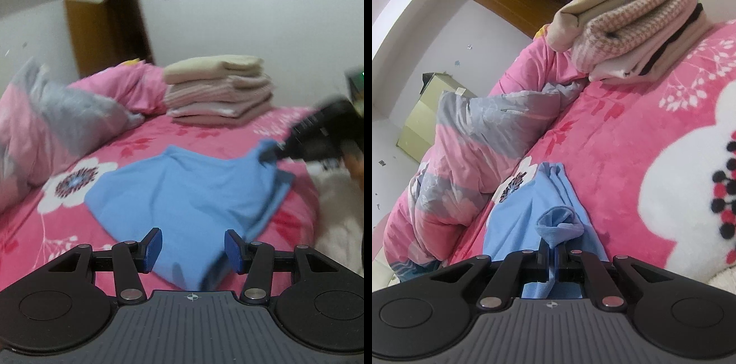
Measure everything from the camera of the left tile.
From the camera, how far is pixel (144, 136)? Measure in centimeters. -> I'd say 64.9 cm.
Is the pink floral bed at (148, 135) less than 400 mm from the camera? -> no
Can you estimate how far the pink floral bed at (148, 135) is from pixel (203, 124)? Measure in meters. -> They're about 0.179 m apart.
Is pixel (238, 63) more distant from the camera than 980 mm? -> no
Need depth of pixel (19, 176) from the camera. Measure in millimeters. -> The camera is 436 mm from pixel (19, 176).
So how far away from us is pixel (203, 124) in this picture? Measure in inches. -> I'd estimate 25.0 in.
